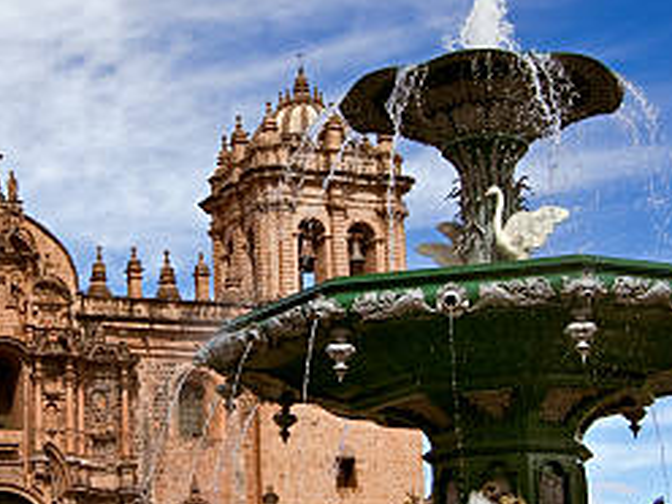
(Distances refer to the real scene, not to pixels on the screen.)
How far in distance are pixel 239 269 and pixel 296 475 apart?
16.8 feet

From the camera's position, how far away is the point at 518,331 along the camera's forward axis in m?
10.8

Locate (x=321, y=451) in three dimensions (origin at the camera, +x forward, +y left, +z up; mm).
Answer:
(36259, 310, -4105)

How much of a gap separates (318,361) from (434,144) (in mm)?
2149

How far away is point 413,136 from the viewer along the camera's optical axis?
13072mm

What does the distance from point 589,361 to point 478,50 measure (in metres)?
2.37

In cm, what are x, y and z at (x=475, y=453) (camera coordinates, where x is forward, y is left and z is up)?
(1192, -93, -136)

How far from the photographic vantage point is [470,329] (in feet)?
35.5

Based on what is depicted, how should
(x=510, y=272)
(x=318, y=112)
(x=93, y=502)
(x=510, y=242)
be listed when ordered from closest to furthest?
(x=510, y=272) → (x=510, y=242) → (x=93, y=502) → (x=318, y=112)

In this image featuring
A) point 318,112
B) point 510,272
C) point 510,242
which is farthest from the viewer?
point 318,112

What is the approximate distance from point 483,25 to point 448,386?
2.81 meters

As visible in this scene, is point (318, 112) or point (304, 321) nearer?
point (304, 321)

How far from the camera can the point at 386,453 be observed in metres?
36.9

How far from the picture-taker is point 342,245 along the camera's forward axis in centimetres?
3775

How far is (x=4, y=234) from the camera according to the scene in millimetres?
34229

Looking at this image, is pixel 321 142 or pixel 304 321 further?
pixel 321 142

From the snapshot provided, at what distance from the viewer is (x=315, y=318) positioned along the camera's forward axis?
1071 centimetres

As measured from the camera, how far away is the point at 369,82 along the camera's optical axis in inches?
502

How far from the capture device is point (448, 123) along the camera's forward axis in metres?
12.8

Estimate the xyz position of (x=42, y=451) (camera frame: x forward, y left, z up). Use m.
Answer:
(33.35, 5.64, -3.84)

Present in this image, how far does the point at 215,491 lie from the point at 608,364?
24.8 m

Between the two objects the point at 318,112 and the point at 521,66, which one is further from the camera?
the point at 318,112

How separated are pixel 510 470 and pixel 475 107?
2.63 meters
